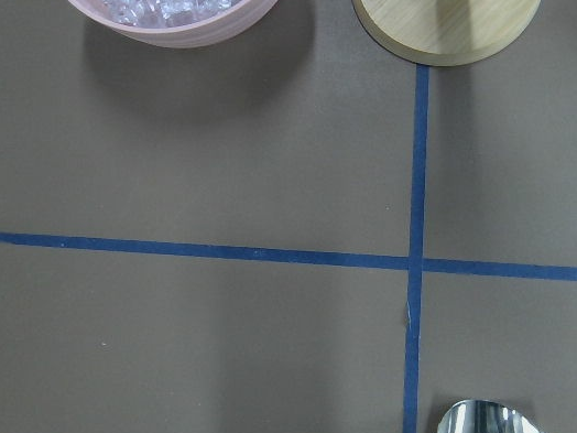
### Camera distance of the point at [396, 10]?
Depth: 40.4 centimetres.

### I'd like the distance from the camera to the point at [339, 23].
It's 42.1 centimetres away.

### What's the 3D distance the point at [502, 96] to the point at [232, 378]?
Somewhere around 30.5 centimetres.

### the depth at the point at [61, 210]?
Close to 43.2 centimetres.

